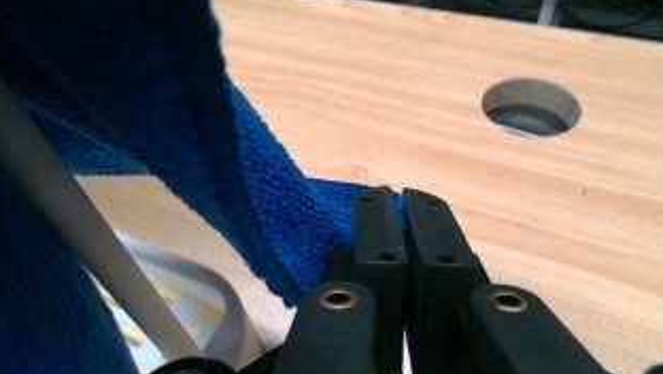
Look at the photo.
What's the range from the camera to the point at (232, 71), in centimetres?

29.3 centimetres

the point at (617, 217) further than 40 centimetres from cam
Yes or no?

no

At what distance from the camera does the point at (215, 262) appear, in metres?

0.193 metres

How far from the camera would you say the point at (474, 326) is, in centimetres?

6.7 centimetres

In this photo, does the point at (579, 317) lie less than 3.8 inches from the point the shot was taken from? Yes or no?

no

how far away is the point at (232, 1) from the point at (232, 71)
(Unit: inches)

3.8 inches

